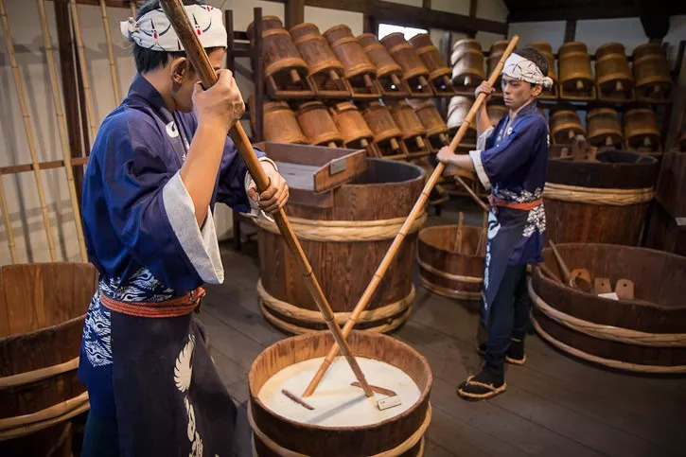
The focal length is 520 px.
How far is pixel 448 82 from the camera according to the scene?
20.1 ft

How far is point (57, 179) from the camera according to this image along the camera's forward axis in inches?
140

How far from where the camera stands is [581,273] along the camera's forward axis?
145 inches

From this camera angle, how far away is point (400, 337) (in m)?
3.37

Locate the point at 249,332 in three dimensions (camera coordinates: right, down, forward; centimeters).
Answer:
(-61, 67, 333)

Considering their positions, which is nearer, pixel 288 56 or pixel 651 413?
pixel 651 413

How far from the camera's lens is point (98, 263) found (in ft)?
4.20

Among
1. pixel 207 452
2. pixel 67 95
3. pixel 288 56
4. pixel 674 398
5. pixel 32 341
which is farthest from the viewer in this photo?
pixel 288 56

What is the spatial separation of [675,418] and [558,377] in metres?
0.58

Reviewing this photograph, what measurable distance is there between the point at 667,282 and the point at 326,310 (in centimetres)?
291

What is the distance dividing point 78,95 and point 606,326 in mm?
3675

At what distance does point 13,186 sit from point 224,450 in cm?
263

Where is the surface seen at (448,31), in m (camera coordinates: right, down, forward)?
(1.48, -2.77, 7.24)

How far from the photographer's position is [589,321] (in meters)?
3.03

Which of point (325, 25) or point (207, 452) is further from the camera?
point (325, 25)

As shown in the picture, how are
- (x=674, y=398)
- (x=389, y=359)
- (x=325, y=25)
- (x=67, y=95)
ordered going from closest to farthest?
(x=389, y=359), (x=674, y=398), (x=67, y=95), (x=325, y=25)

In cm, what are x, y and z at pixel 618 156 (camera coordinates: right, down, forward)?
(255, -67, 477)

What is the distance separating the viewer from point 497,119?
6.36 m

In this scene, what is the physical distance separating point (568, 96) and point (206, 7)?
6.14m

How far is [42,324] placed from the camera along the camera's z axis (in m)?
2.64

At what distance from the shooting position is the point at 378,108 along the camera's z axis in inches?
210

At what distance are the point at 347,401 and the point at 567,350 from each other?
1.70m
